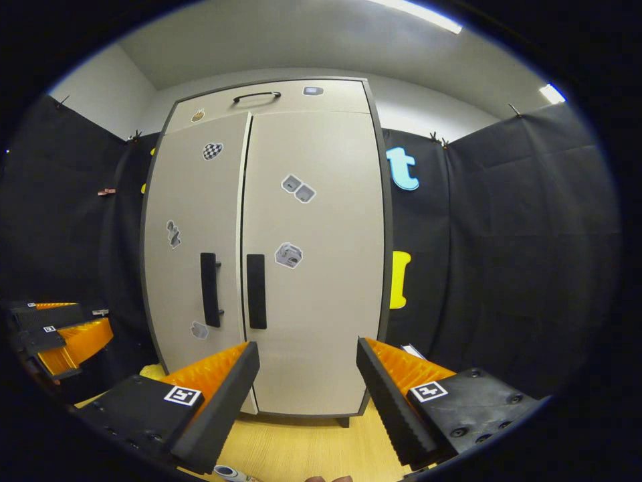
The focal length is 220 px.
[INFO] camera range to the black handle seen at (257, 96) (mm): 385
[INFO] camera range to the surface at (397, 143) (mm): 1073
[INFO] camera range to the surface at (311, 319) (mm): 331
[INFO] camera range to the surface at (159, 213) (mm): 326
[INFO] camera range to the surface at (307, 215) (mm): 339
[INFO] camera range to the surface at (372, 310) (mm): 345
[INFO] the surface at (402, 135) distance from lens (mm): 1092
